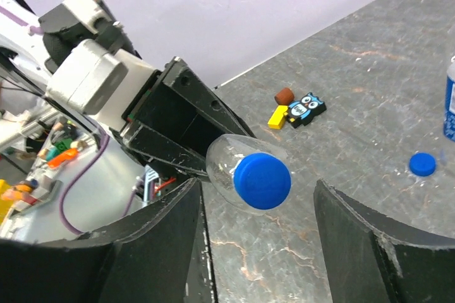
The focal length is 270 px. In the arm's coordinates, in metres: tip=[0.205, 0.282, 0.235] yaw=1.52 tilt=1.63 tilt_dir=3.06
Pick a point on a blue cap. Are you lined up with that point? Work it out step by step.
Blue cap: at (261, 177)
Going straight down, the gripper lands at: (256, 183)
Offset right in the image ≈ 0.005 m
Offset up in the image ≈ -0.001 m
Image right, in the arm's axes = (cos(yaw), sin(yaw)) = (cos(1.52), sin(1.52)) = (0.051, 0.999)
Image up, in the arm's axes = (-sin(yaw), cos(yaw)) = (-0.999, 0.051)
Move = offset right · image right + offset up · image up = 0.005 · (0.051, 0.999) + (-0.001) · (-0.999, 0.051) = (0.001, 0.005) m
Goal = tip + move = (0.205, 0.282) + (0.001, 0.005) = (0.206, 0.287) m
Distance to move = √(0.001² + 0.005²) = 0.005 m
Lined up (within 0.02 m)? 0.005 < 0.02, so yes
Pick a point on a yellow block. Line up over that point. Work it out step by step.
Yellow block: at (277, 121)
Going straight down, the gripper lands at: (256, 183)
Offset right in the image ≈ -0.051 m (measured in the arm's xy plane; from this camera angle, the point appears right of the landing spot)
Offset up in the image ≈ 0.300 m
Image right, in the arm's axes = (cos(yaw), sin(yaw)) = (cos(1.52), sin(1.52)) = (0.051, 0.999)
Image up, in the arm's axes = (-sin(yaw), cos(yaw)) = (-0.999, 0.051)
Move = offset right · image right + offset up · image up = -0.051 · (0.051, 0.999) + 0.300 · (-0.999, 0.051) = (-0.302, -0.036) m
Goal = tip + move = (0.205, 0.282) + (-0.302, -0.036) = (-0.097, 0.246) m
Distance to move = √((-0.302)² + (-0.036)²) = 0.304 m
Lined up already (within 0.02 m)? 0.304 ≥ 0.02, so no
